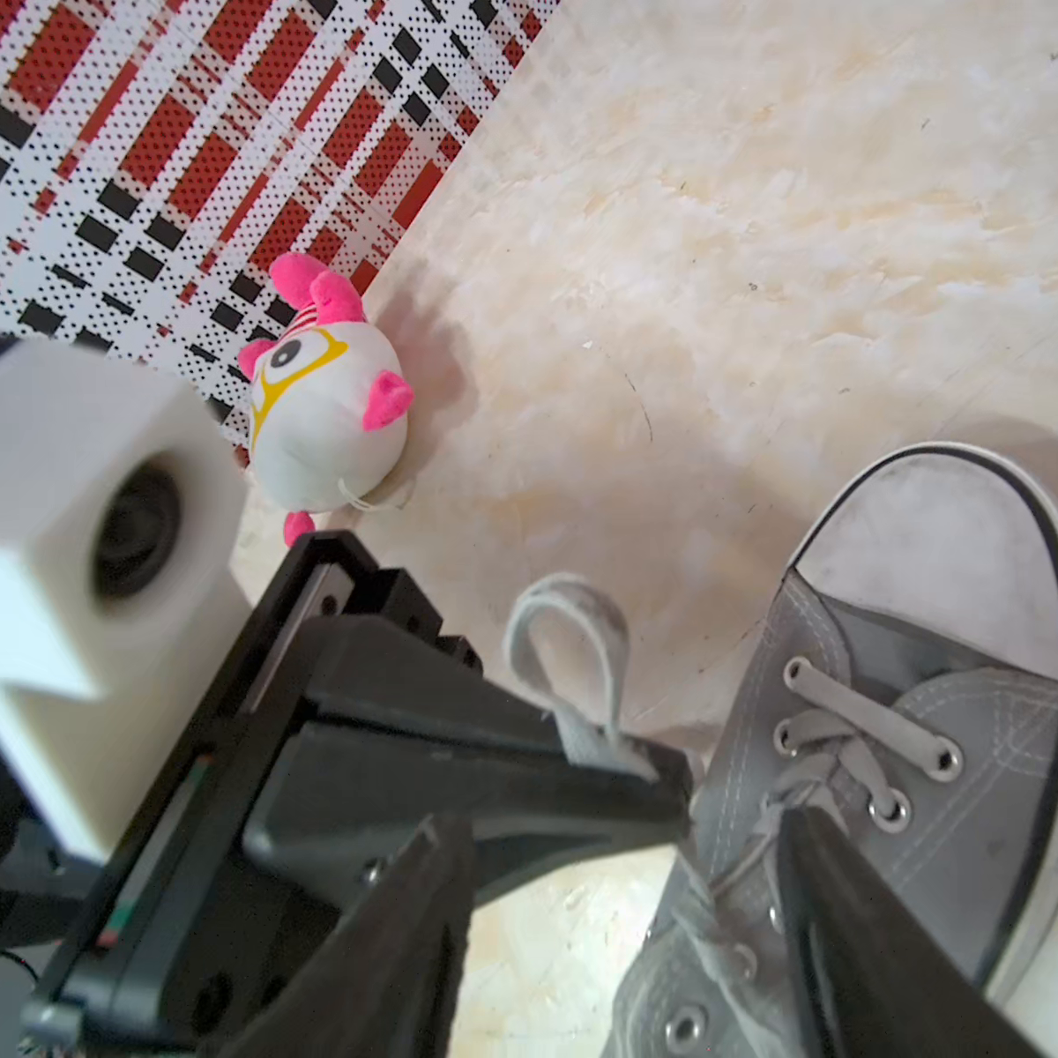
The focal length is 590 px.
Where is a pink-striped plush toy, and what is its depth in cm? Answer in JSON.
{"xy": [332, 394], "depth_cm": 35.4}
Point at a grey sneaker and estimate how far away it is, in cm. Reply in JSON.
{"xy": [920, 714], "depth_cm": 14.3}
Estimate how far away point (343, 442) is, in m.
0.359
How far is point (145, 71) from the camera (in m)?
0.461
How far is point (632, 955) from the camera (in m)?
0.202
